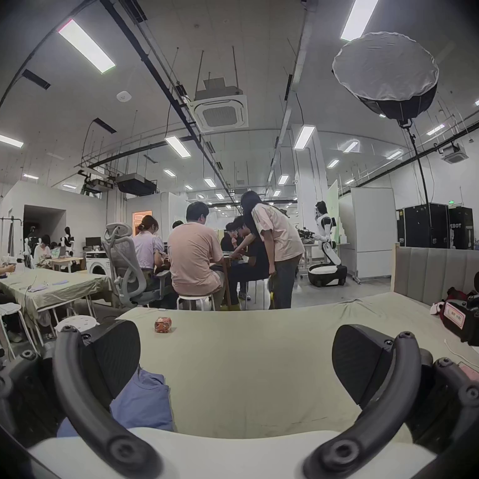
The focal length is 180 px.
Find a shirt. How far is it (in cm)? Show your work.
Location: (192, 243)
Edge pixels: (192, 221), (200, 295)
Apparent span = √((200 - 192)² + (295 - 221)²) = 74 px
True span ≈ 64.8 cm
Depth = focal length × true span / apparent span = 180 × 64.8 / 74 = 157.6 cm
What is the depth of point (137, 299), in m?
1.544
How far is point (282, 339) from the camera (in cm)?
72.1
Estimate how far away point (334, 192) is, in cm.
348.0
